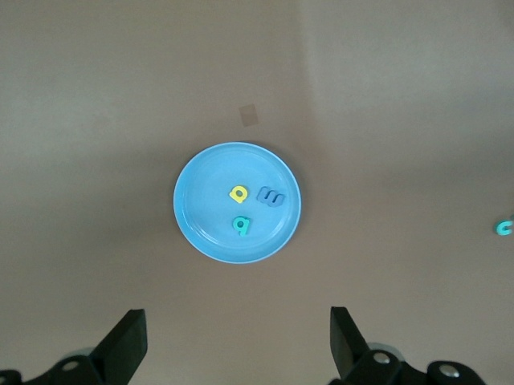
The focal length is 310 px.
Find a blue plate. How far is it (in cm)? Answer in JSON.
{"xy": [211, 228], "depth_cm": 51.3}
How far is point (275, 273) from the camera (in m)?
0.543
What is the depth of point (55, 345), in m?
0.587
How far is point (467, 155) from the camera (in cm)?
48.4
